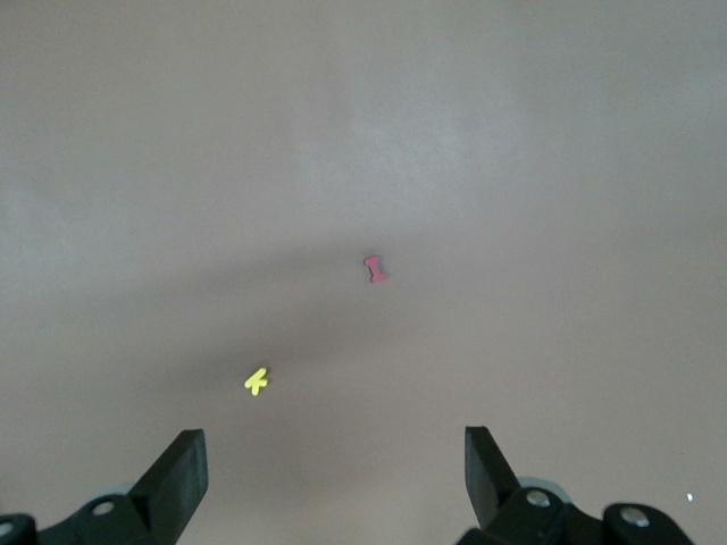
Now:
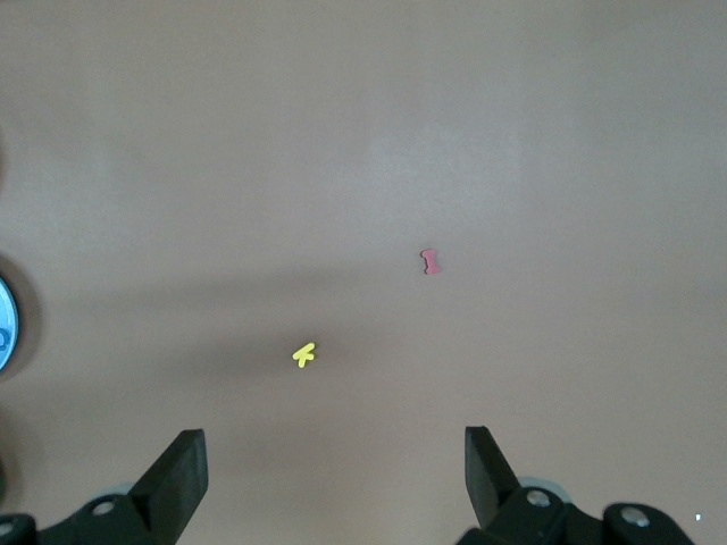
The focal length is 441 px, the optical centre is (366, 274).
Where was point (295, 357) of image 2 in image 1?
[248, 385]
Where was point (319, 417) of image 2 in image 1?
[283, 442]
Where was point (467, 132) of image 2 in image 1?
[396, 125]
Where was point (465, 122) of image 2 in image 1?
[393, 114]
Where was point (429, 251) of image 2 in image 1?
[373, 258]
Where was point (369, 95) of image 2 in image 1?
[286, 99]
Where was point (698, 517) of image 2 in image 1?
[689, 496]
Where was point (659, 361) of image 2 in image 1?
[632, 343]
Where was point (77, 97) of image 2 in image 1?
out of view
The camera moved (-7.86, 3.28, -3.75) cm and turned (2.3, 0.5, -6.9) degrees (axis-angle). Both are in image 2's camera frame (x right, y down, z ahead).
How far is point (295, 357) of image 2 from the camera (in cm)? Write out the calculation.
Same point in image 1: (248, 385)
Lens distortion: small
Corrected for the turn = (248, 385) rotated by (-2.3, -0.5, 6.9) degrees = (229, 389)
Shift in x = 229 − 295 = -66 px
Pixels from centre = 229 − 366 = -137 px
Depth = (focal length × move right − pixels from centre × move ahead) ÷ shift = (441 × (-7.86) − (-137) × (-3.75)) ÷ (-66) = (-3466.26 − 513.75) ÷ (-66) = -3980.01 ÷ (-66) = 60.3 cm
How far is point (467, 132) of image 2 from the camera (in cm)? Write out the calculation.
Same point in image 1: (396, 125)
Lens distortion: small
Corrected for the turn = (396, 125) rotated by (-2.3, -0.5, 6.9) degrees = (408, 149)
Shift in x = 408 − 467 = -59 px
Pixels from centre = 408 − 366 = 42 px
Depth = (focal length × move right − pixels from centre × move ahead) ÷ shift = (441 × (-7.86) − 42 × (-3.75)) ÷ (-59) = (-3466.26 − (-157.5)) ÷ (-59) = -3308.76 ÷ (-59) = 56.1 cm
